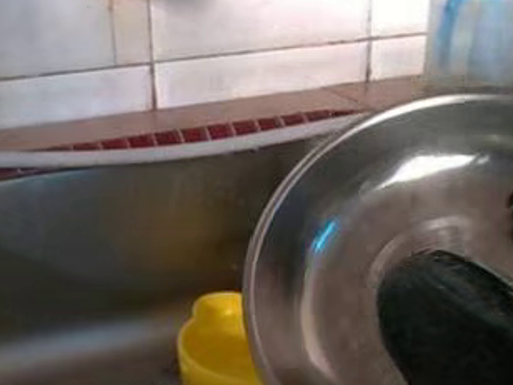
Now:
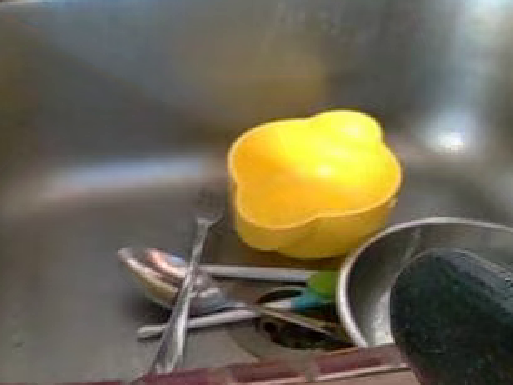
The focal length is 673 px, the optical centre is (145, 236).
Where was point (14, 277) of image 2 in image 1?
out of view
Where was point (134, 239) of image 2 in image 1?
out of view
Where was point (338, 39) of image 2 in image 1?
[235, 203]
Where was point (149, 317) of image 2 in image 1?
out of view
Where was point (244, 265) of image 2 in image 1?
out of view
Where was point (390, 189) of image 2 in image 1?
hidden
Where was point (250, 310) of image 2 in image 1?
out of view
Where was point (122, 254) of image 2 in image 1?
out of view
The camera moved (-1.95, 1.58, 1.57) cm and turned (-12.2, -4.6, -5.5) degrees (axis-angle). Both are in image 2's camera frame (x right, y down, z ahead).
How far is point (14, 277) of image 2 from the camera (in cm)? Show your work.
In image 1: out of view, so can't triangulate
Estimated depth ≈ 40.4 cm
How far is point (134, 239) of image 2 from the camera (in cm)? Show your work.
In image 1: out of view, so can't triangulate
Estimated depth ≈ 43.8 cm
